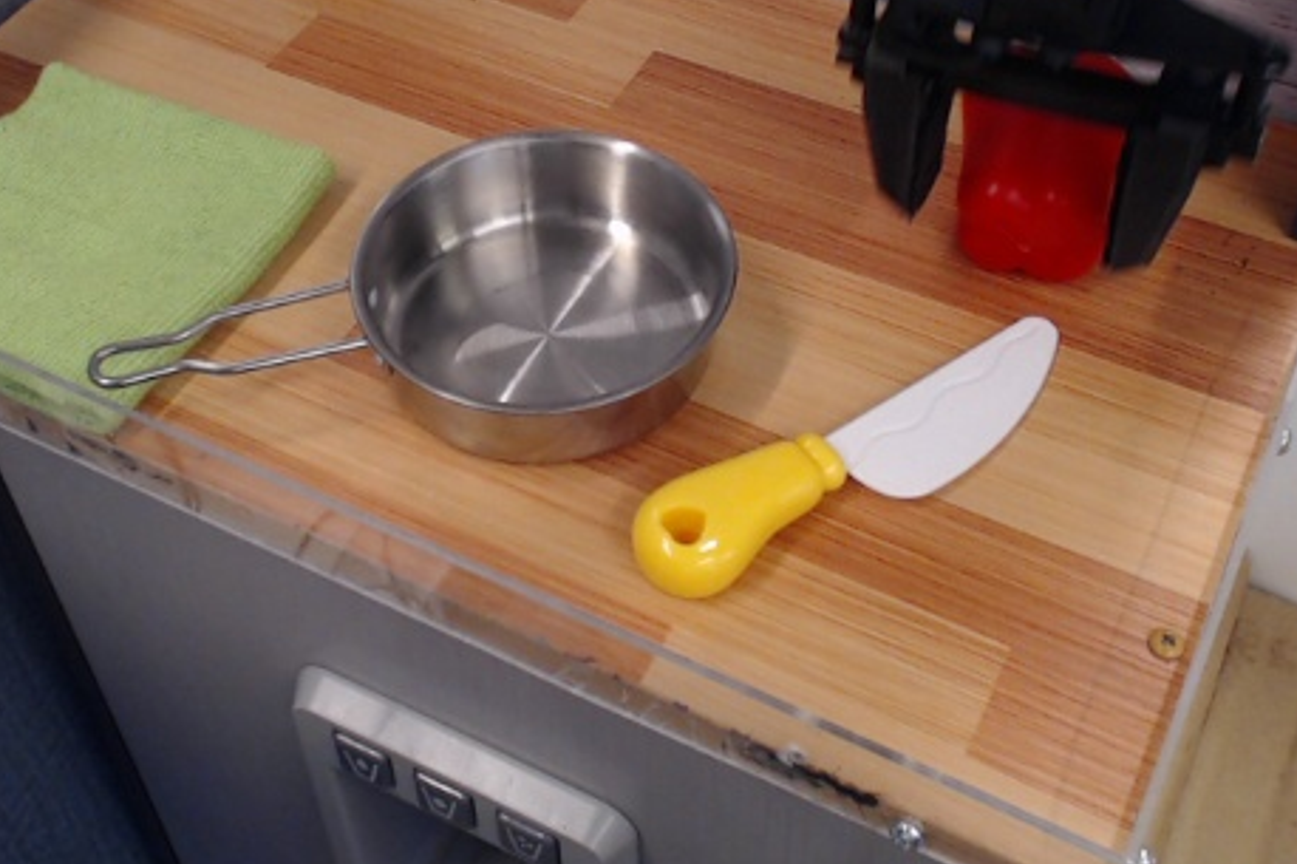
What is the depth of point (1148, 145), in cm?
39.5
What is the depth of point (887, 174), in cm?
43.7
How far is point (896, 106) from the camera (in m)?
0.420
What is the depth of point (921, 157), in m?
0.438
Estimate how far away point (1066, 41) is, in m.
0.391
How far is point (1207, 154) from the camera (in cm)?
40.1
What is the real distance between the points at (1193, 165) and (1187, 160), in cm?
0.2
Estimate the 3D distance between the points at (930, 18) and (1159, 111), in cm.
5.9
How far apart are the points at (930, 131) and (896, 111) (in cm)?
2.2
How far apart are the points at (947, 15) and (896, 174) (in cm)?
4.9
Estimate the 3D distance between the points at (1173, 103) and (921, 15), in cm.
6.3
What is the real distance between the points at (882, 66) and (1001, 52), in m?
0.030
